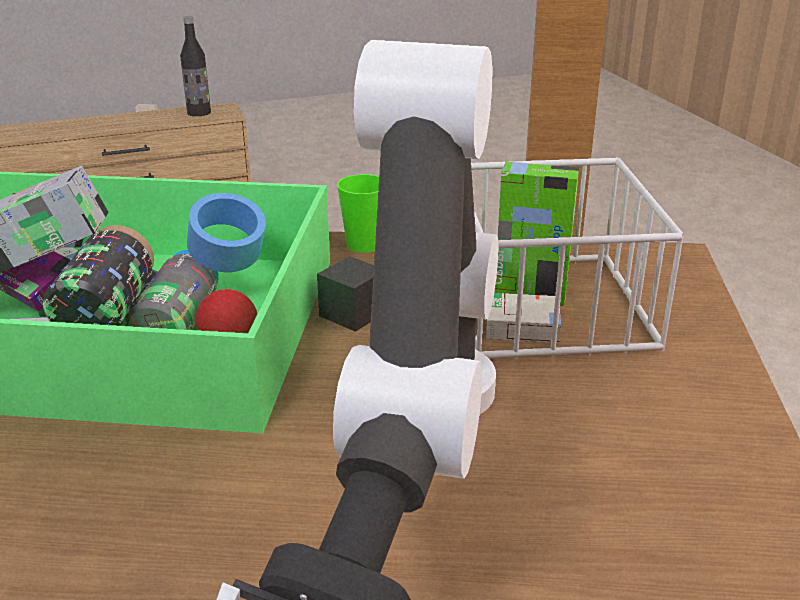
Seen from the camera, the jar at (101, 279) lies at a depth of one hundred centimetres.
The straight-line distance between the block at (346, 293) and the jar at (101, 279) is twenty-nine centimetres.
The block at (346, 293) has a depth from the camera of one hundred thirteen centimetres.
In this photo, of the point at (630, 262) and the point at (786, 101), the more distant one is the point at (786, 101).
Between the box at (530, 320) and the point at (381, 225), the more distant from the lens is the box at (530, 320).
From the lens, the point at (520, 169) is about one hundred fourteen centimetres away.
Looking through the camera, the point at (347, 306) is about one hundred fourteen centimetres away.
